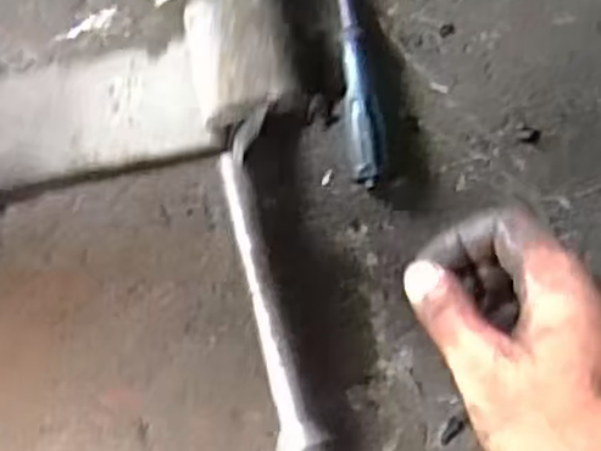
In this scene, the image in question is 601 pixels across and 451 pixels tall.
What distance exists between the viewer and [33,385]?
0.584 m

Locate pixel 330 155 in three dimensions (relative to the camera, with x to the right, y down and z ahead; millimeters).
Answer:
(20, -47, 630)

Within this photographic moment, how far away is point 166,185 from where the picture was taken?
61.2 cm

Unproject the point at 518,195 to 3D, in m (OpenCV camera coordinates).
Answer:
(0.149, -0.020, 0.644)

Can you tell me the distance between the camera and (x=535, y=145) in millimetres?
652

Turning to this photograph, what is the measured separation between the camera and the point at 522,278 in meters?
0.397

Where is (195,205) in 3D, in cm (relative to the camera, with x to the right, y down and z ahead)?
(-6.9, -1.3, 61.2)

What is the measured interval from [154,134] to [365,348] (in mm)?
214

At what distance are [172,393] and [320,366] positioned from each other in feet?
0.315

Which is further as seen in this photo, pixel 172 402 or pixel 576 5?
pixel 576 5

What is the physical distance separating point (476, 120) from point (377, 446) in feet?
0.760

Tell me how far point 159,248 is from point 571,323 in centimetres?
30.7

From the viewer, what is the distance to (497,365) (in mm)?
373

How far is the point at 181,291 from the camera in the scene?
0.606 m

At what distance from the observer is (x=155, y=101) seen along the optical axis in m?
0.496

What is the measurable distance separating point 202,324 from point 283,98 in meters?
0.211

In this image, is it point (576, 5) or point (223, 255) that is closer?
point (223, 255)

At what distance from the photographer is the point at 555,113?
65.7cm

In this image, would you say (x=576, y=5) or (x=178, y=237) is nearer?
(x=178, y=237)

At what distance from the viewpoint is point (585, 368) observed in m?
0.360

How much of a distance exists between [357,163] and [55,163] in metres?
0.200
